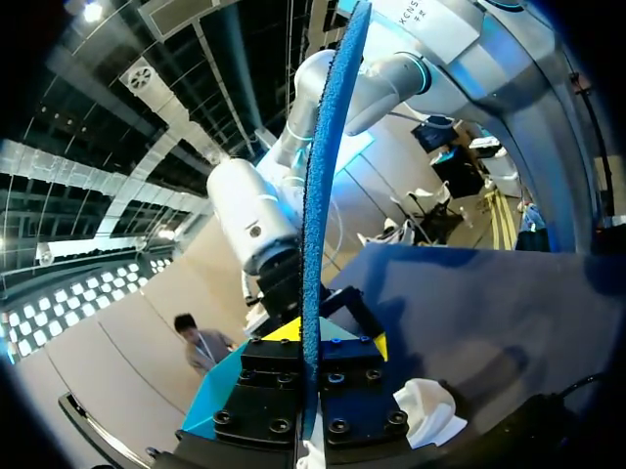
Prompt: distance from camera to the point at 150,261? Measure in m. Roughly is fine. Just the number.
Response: 5.8

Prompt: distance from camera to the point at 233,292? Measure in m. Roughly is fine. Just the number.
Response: 2.4

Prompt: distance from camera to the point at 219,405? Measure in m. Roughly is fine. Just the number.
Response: 0.5

